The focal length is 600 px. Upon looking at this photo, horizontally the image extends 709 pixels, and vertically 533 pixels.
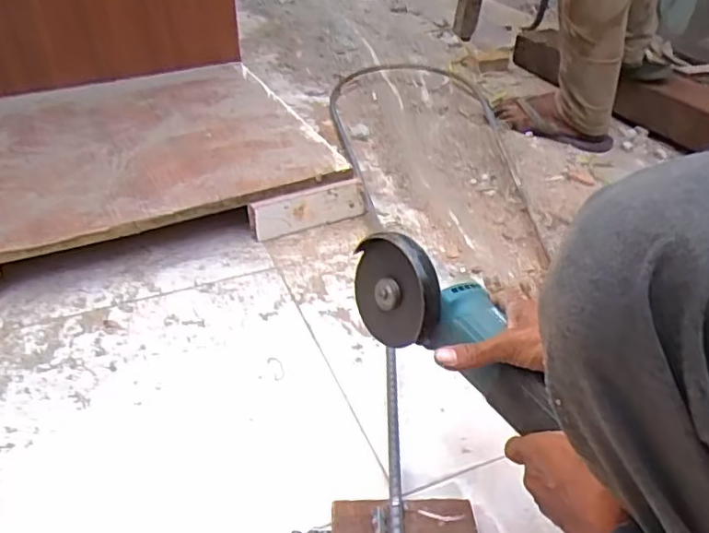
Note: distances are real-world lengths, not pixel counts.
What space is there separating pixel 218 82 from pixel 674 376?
1192 millimetres

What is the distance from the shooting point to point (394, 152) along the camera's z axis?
119.3 cm

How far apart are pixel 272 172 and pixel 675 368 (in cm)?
80.3

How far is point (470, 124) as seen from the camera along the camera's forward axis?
1315 millimetres

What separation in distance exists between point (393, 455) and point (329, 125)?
865 millimetres

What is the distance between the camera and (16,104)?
1.14 m

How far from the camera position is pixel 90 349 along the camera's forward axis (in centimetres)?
74.2

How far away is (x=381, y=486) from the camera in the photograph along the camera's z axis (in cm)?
59.0

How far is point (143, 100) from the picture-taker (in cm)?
116.6

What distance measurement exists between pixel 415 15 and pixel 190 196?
54.97 inches

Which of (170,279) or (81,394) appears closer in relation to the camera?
(81,394)

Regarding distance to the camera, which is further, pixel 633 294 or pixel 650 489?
pixel 650 489

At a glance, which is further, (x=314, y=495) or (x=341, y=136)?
(x=341, y=136)

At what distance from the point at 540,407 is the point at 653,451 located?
0.21 m

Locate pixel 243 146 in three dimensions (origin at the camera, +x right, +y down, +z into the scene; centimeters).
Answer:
(-18.8, -20.4, 101.2)

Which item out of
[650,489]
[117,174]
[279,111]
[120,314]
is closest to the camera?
[650,489]

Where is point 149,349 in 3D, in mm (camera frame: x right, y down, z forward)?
(-255, 102, 741)

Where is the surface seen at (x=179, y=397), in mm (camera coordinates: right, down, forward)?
(-200, 149, 679)

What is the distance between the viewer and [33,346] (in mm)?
745

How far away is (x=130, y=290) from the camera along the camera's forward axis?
83.6 centimetres

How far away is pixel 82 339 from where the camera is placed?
0.76 meters

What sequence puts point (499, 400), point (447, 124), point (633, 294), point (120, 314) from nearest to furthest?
point (633, 294)
point (499, 400)
point (120, 314)
point (447, 124)

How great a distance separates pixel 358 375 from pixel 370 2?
6.354ft
